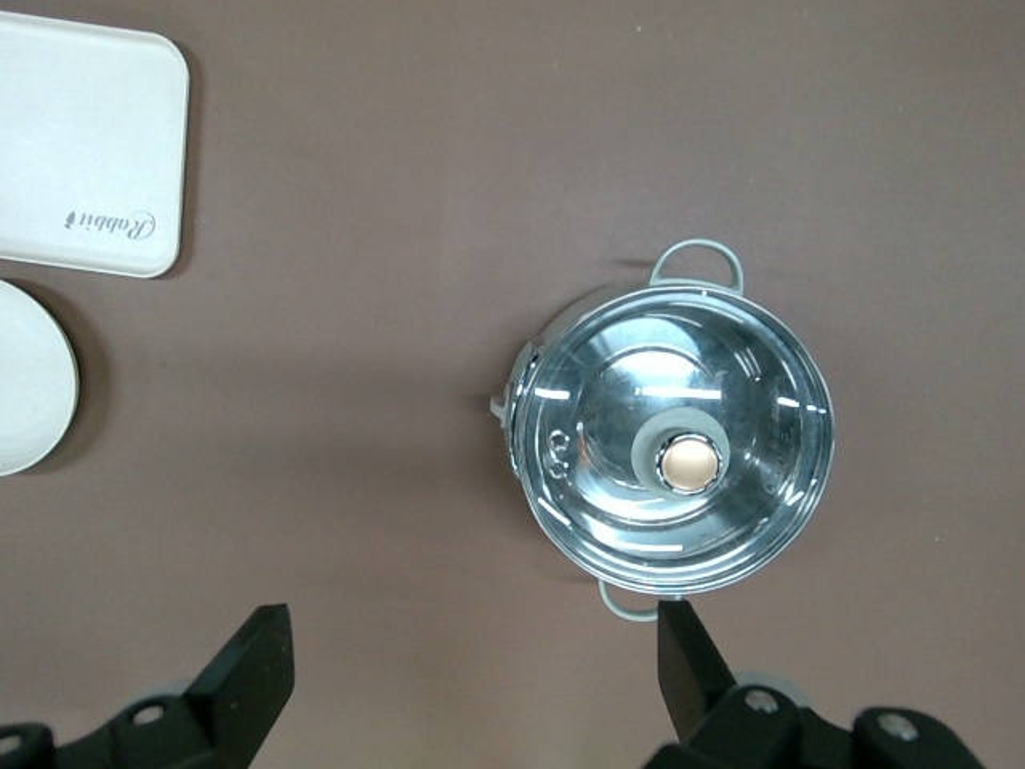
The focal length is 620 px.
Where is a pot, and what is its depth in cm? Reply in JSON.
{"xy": [663, 415], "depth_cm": 43.9}
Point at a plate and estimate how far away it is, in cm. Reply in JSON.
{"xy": [37, 359], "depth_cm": 60.3}
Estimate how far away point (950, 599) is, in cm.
61.8
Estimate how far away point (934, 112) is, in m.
0.554
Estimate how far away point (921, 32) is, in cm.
54.5
